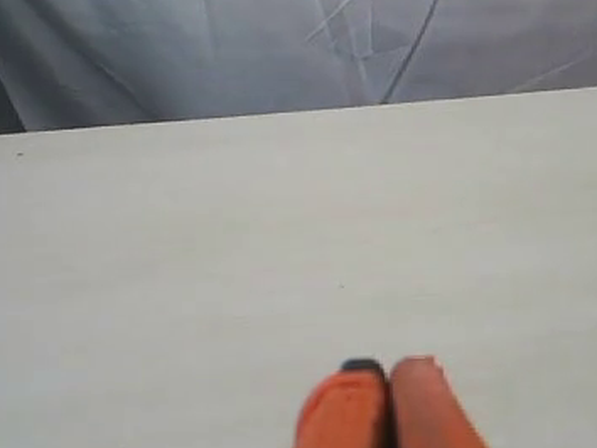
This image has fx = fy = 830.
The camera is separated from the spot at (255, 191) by 58.2cm.
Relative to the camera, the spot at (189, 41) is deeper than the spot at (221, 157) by 19.7cm.
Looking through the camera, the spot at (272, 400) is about 40.5cm away.
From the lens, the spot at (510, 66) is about 82.5cm away.
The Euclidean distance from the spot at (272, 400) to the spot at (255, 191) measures 20.8cm.
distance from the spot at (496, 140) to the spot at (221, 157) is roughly 21.0cm
